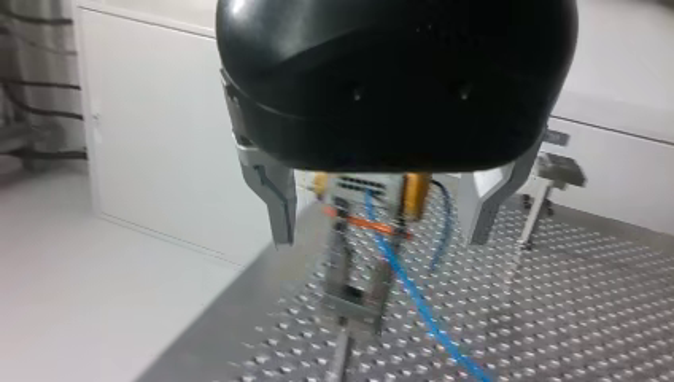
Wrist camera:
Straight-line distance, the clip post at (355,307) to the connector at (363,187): 6.3 centimetres.
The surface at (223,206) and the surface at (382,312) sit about 133.6 centimetres from each other.
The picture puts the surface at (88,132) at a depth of 156.3 centimetres.
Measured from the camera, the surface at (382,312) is 23.1 centimetres away.
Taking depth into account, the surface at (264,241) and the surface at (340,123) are 144.3 centimetres apart.
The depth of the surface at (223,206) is 150.8 centimetres.
